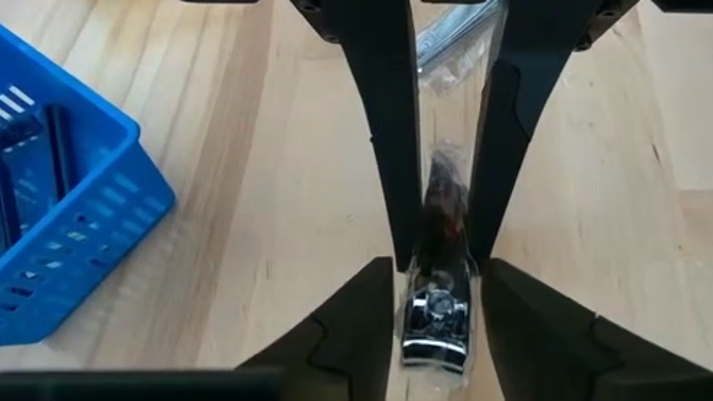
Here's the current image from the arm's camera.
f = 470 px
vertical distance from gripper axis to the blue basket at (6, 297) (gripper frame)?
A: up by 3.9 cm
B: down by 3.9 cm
B: down by 3.9 cm
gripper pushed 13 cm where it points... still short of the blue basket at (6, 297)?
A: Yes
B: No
B: No
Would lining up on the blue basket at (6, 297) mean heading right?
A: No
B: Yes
A: No
